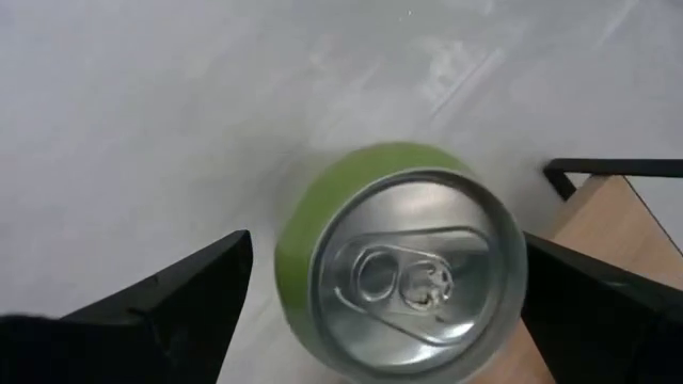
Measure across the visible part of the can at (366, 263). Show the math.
Physical span ≈ 6.5 cm
Edges: (275, 265), (525, 261)
Span in pixels = √((525 - 275)² + (265 - 261)²) = 250 px
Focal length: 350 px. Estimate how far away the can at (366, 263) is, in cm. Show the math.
Depth = focal length · physical span / span in pixels = 350 · 6.5 / 250 = 9.1 cm
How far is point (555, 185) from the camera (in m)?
0.222
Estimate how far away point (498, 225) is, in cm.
8.9
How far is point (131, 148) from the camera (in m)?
0.177
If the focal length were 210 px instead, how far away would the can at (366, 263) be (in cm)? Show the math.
Depth = focal length · physical span / span in pixels = 210 · 6.5 / 250 = 5.5 cm
